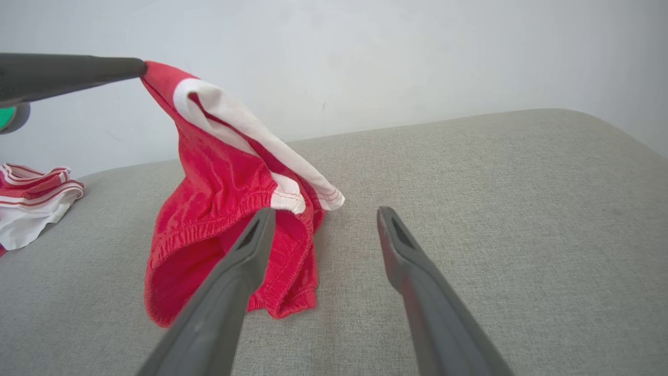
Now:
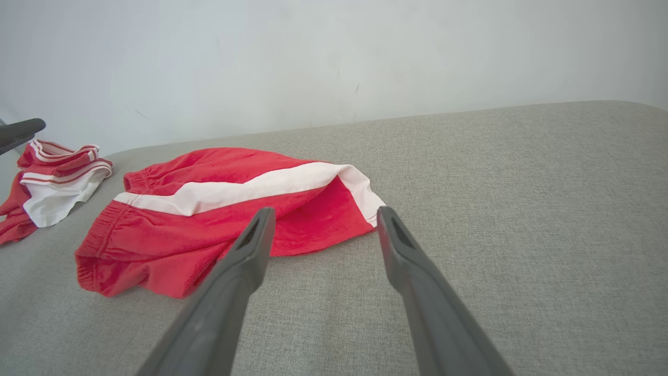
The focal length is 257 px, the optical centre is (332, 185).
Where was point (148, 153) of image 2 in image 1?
[120, 173]
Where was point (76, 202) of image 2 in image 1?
[47, 224]
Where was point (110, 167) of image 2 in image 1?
[81, 188]
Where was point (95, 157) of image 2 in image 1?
[66, 179]
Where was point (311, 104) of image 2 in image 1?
[281, 121]
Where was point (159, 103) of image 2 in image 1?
[131, 125]
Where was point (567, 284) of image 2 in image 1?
[493, 264]
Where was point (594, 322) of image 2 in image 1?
[516, 294]
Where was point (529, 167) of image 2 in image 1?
[467, 169]
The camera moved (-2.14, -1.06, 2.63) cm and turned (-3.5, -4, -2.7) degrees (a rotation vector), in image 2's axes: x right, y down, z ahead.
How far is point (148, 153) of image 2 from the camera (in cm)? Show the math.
In image 1: (120, 173)
Lens distortion: small
Without the rotation = (120, 173) rotated by (3.5, 4, 2.7) degrees = (149, 149)
Parallax in y = 149 - 153 = -4 px, too small to triangulate
Depth by eye ≈ 48.9 cm
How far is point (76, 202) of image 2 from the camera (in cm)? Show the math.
In image 1: (47, 224)
Lens distortion: too large to triangulate
Depth by eye ≈ 38.3 cm
